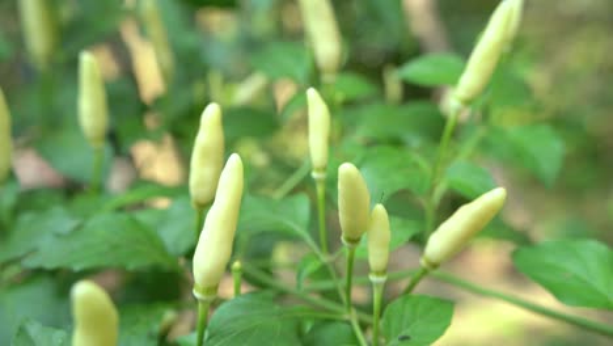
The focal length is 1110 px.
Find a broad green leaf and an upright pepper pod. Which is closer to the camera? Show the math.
Broad green leaf: pixel (104, 247), depth: about 35.8 cm
Upright pepper pod: pixel (219, 231), depth: about 30.8 cm
Comparison: 30.8 < 35.8
Closer: upright pepper pod
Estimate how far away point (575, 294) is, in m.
0.35
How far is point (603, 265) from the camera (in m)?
0.36
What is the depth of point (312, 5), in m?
0.43
